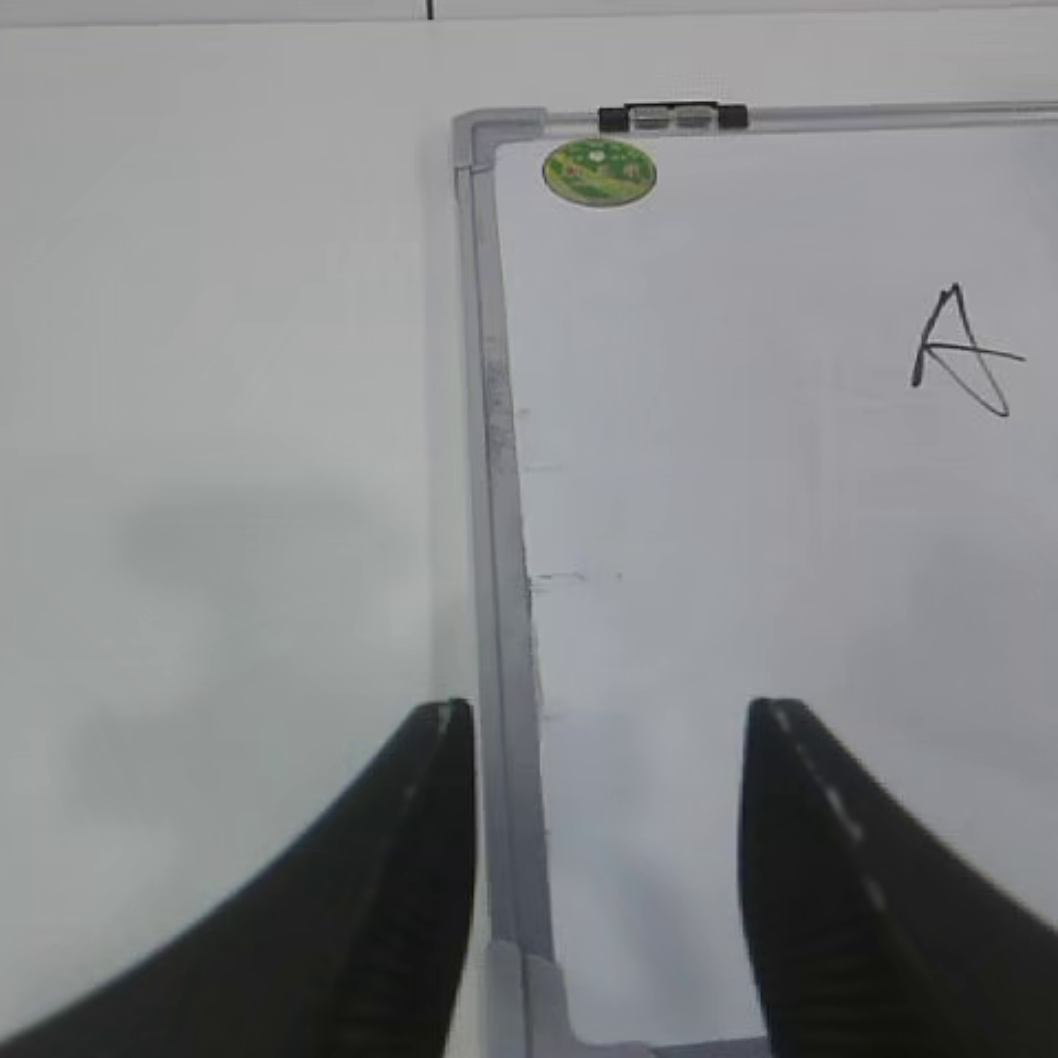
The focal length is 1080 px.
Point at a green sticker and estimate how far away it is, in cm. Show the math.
Location: (591, 170)
Edge pixels: (543, 173), (655, 173)
Size in pixels = 655 - 543 = 112 px
Actual size ≈ 5.5 cm
Depth = focal length * actual size / size in pixels = 1080 * 5.5 / 112 = 53.0 cm
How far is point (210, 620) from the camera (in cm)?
36.8
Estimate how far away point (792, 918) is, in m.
0.10
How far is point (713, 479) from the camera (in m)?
0.41
